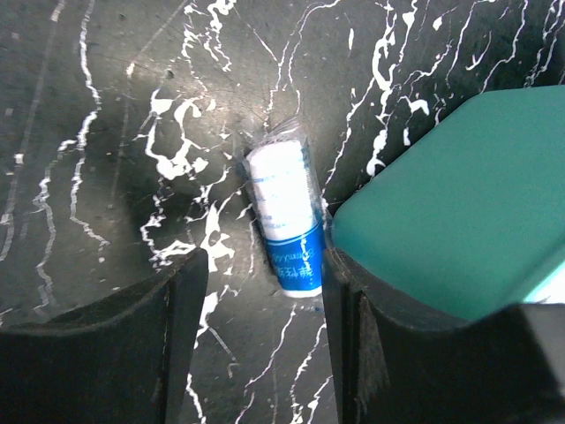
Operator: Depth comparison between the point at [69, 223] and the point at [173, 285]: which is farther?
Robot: The point at [69, 223]
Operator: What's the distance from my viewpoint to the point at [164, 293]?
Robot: Approx. 9.4 cm
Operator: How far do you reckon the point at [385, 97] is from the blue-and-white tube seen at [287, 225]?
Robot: Approx. 10.0 cm
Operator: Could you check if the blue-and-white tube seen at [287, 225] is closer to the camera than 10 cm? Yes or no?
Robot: No
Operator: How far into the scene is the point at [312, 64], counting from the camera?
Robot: Approx. 18.6 cm
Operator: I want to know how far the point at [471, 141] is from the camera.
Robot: Approx. 18.0 cm
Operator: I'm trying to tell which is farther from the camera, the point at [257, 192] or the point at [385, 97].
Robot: The point at [385, 97]
